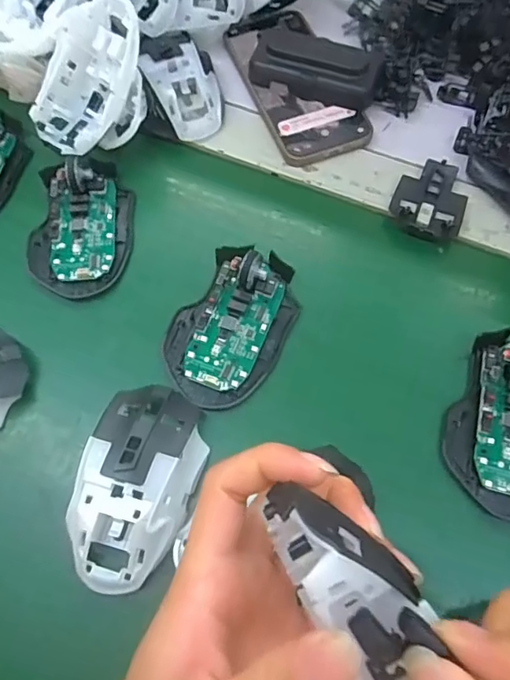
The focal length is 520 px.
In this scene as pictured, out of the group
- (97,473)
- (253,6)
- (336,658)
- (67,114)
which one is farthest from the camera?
(253,6)

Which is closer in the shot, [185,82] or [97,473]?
[97,473]

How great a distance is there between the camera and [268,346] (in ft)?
1.157

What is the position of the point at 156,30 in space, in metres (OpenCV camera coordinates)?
(-0.082, -0.257, 0.434)

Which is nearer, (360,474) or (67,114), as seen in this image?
(360,474)

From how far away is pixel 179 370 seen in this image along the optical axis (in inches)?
13.53

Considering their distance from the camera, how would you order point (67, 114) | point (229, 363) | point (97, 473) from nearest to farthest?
point (97, 473), point (229, 363), point (67, 114)

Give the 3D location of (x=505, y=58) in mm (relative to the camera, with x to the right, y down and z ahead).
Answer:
(201, -226, 421)

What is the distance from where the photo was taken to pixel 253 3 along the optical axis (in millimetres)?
448

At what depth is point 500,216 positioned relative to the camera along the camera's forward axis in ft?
1.287

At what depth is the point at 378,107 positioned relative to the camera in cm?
44.1

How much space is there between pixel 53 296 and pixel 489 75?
38.2 centimetres

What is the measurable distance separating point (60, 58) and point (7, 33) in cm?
4.9

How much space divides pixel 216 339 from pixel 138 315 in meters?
0.060

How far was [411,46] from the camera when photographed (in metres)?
0.454

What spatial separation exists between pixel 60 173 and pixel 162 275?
114 mm

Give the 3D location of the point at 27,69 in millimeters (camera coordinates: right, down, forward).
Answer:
(-188, -224, 433)

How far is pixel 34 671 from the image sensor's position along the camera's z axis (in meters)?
0.295

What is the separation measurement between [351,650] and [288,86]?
1.335 ft

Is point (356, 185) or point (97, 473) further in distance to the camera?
point (356, 185)

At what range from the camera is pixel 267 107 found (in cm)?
43.3

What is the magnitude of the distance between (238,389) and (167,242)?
5.03 inches

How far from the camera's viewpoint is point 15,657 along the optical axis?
0.295 m
